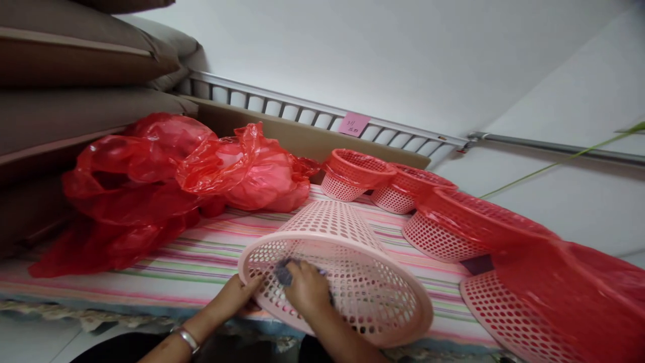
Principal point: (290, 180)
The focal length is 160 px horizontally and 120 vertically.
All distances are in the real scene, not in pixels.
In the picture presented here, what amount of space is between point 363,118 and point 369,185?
0.543 metres

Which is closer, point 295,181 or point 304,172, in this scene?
point 295,181

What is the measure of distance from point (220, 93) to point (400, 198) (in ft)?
3.834

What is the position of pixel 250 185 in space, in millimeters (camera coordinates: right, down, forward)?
(-98, 18, 391)

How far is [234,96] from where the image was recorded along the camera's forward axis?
0.863 metres

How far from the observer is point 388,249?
1.927 ft

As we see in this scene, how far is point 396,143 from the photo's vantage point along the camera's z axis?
3.309 ft

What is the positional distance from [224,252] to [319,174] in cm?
66.6

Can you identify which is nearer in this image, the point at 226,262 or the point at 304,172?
the point at 226,262

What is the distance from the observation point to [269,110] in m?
0.905

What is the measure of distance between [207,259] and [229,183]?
283 mm

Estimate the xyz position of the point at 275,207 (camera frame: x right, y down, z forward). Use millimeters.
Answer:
(-53, 131, 564)

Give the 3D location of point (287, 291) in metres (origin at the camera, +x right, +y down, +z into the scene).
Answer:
(-0.005, 0.295, 0.315)

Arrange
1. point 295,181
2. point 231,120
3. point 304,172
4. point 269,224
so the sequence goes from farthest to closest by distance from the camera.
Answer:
point 231,120
point 304,172
point 295,181
point 269,224

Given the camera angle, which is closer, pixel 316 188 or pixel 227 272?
pixel 227 272

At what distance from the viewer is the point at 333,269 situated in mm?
419

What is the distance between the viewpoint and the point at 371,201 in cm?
89.3

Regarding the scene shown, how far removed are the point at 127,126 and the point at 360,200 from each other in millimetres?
999

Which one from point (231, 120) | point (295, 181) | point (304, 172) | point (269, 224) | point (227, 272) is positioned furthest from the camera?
point (231, 120)

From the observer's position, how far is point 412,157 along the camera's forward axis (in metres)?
0.897

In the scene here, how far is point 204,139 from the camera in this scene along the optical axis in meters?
0.362

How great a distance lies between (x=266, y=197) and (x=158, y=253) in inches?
11.68

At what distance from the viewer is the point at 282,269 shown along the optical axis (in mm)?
358
